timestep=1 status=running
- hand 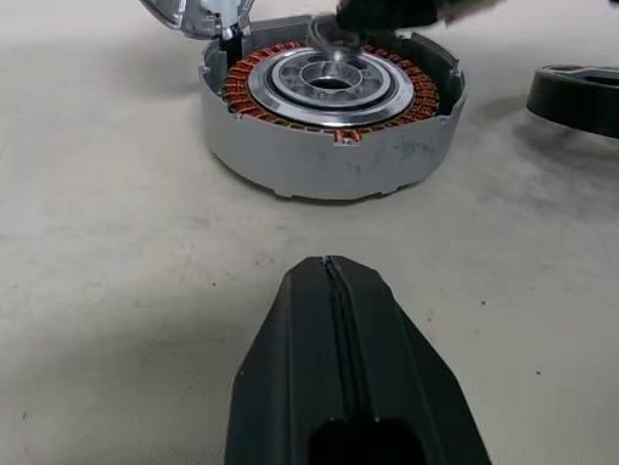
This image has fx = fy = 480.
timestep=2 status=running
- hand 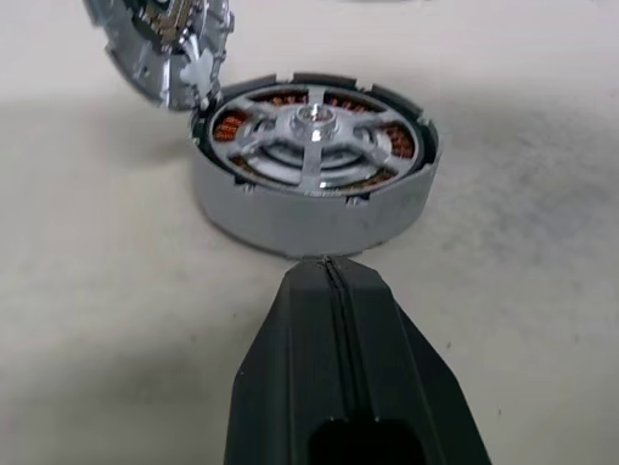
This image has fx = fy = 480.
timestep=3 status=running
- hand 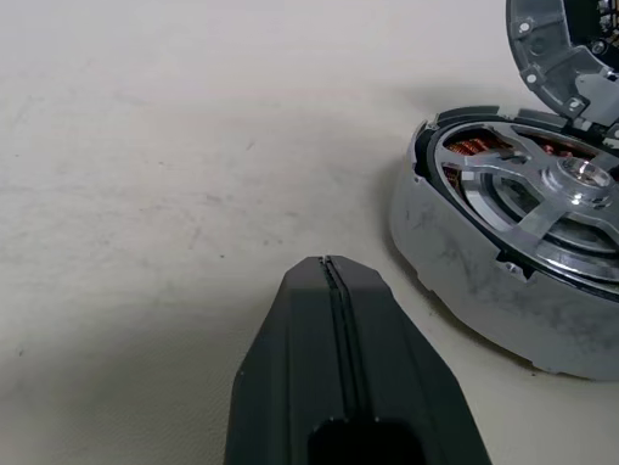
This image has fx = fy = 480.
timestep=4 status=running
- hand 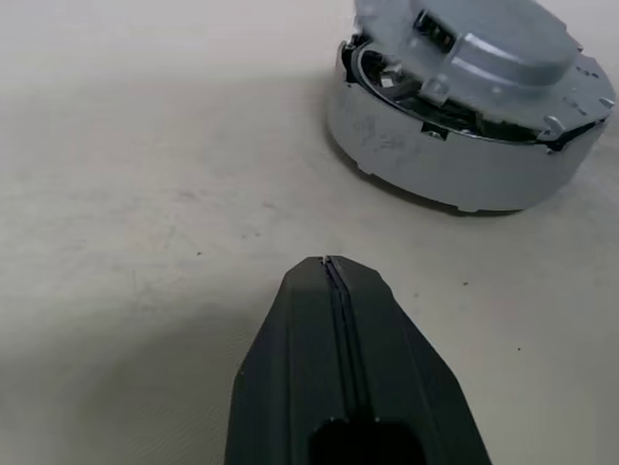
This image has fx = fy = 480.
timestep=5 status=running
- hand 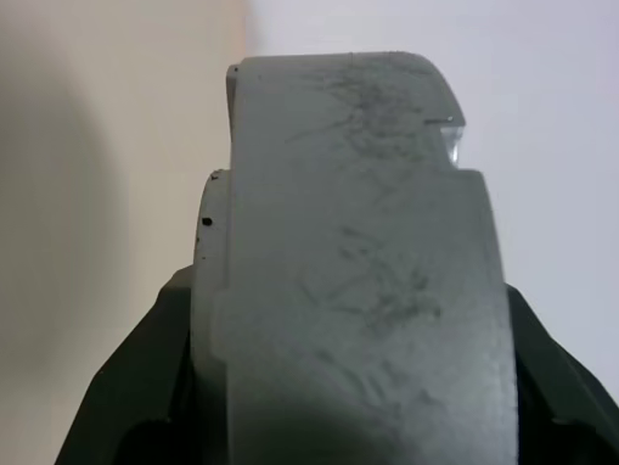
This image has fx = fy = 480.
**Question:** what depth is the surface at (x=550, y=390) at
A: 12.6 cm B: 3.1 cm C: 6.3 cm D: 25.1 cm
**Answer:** C

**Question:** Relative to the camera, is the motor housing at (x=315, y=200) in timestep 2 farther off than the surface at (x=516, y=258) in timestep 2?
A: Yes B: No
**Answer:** B

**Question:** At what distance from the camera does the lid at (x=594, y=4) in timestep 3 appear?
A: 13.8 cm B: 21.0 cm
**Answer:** A

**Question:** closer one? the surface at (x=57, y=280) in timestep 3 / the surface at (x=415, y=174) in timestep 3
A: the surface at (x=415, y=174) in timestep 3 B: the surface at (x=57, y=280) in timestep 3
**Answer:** B

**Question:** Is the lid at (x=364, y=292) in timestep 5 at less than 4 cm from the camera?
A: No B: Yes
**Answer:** A

